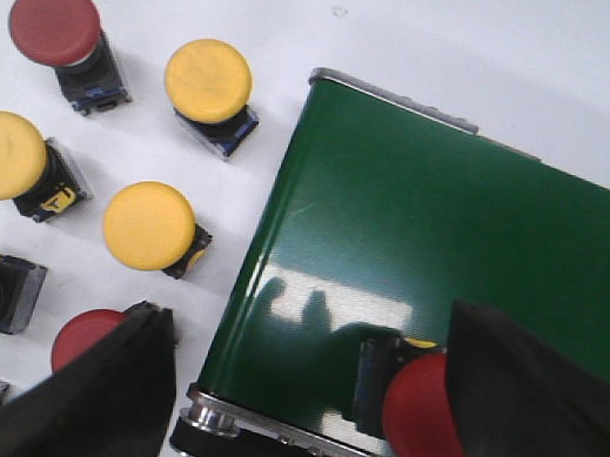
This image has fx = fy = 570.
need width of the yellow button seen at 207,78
3.8 cm
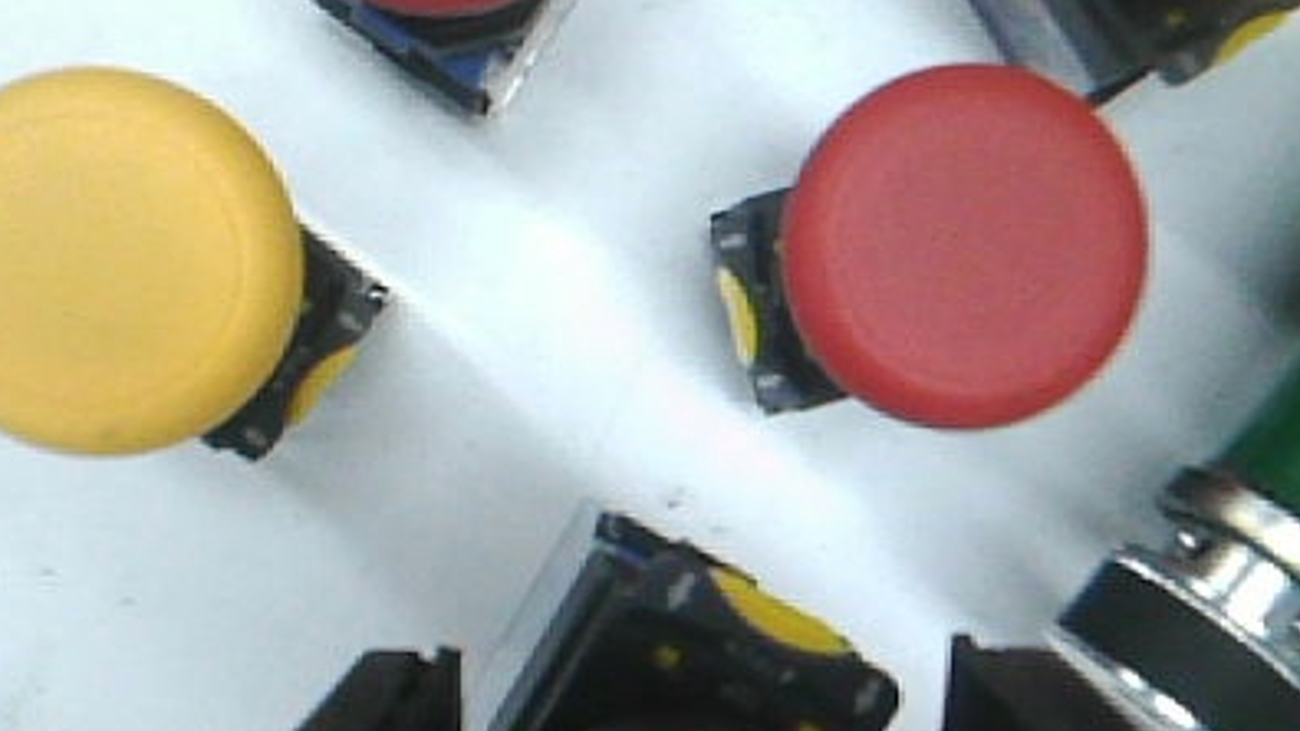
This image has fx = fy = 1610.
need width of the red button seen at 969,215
3.8 cm
